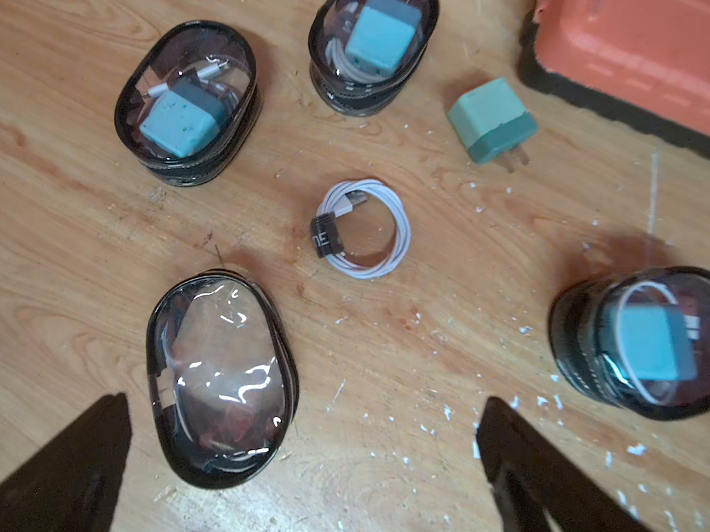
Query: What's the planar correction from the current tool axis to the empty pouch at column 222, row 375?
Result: Left 5.3 cm / down 9.6 cm
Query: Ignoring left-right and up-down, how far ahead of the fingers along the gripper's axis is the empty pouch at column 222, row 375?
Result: 9.3 cm
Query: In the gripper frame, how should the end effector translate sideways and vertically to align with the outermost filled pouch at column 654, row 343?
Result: Right 20.4 cm / down 6.6 cm
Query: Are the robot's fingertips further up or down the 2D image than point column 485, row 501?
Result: Up
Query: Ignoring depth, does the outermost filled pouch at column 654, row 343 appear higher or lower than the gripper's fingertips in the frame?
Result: Higher
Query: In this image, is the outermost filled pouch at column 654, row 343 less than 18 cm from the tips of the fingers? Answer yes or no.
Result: No
